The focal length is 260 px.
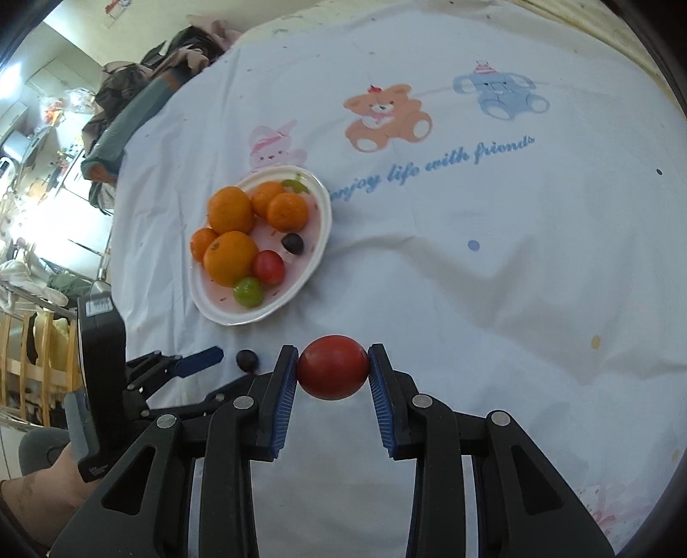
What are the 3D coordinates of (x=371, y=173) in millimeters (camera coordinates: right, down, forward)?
(39, -116, 255)

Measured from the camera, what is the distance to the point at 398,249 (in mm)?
220

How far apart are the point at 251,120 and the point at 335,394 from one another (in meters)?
0.46

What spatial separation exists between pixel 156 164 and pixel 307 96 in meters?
0.34

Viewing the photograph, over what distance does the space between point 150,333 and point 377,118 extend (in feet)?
1.36

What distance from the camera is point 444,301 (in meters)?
0.19

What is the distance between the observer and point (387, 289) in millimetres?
214

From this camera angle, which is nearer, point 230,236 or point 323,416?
point 323,416

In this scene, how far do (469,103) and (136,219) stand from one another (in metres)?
0.59

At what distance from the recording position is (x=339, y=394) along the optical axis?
105 millimetres

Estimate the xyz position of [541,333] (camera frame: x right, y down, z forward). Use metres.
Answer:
(0.154, 0.036, 0.149)

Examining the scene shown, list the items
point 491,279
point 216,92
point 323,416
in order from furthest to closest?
1. point 216,92
2. point 323,416
3. point 491,279

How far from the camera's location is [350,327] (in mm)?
216

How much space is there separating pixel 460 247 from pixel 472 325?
6.3 centimetres

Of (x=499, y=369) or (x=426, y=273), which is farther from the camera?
(x=426, y=273)

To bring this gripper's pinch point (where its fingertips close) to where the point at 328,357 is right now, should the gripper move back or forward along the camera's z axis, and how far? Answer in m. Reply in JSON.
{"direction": "back", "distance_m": 0.025}

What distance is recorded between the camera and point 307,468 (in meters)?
0.18

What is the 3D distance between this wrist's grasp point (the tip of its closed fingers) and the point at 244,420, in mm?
67

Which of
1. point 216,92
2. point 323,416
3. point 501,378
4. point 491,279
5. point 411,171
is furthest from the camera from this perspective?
point 216,92

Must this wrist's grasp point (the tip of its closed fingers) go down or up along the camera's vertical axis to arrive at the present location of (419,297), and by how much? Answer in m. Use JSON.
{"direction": "up", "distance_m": 0.027}

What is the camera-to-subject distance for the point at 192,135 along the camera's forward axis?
0.44 meters

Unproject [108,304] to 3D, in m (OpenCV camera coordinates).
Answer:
(-0.135, 0.012, 0.116)

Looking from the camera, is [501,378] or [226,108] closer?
[501,378]

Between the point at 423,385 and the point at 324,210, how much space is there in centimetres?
18.1

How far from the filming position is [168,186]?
412 mm

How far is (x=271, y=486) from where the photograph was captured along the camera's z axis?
7.37 inches

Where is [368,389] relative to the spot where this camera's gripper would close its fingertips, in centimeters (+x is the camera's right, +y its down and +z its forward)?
(2.6, 4.3, 6.1)
